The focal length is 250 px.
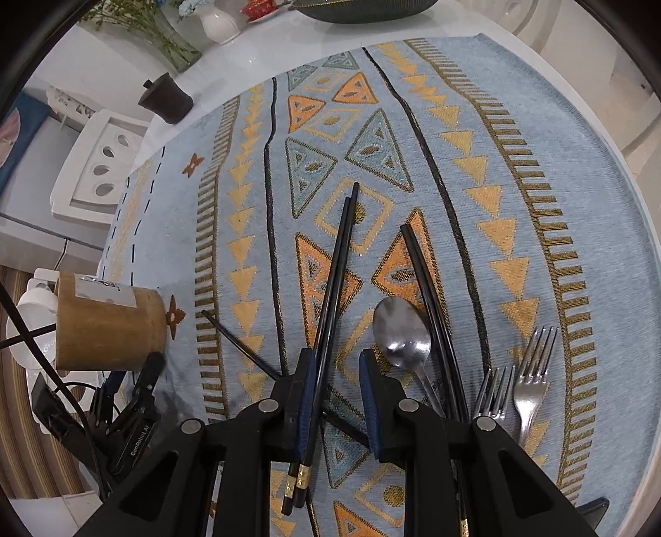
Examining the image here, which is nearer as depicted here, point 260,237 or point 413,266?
point 413,266

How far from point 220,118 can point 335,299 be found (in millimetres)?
322

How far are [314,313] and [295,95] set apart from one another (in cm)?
25.7

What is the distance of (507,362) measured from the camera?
0.124m

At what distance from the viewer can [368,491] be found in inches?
5.41

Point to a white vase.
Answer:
(218, 24)

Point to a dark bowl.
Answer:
[364,8]

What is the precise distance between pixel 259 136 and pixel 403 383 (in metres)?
0.274

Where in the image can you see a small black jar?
[165, 98]

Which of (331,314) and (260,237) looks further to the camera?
(260,237)

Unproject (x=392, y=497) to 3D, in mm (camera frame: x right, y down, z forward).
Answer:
(42, 142, 131)

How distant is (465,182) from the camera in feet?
0.486

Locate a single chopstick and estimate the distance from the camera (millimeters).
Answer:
(235, 343), 187 millimeters

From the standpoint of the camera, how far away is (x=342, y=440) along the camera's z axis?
0.151 m

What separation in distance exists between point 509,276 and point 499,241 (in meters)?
0.024

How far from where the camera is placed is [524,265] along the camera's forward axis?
0.128 m

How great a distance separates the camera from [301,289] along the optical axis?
17.8cm

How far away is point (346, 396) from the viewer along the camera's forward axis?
0.156m

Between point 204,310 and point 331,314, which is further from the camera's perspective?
point 204,310

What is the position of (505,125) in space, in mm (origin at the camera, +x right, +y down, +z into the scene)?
(142, -137, 137)

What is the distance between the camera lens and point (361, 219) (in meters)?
0.172

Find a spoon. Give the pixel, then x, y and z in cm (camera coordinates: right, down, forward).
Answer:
[400, 330], at (4.2, 2.2, 14.9)
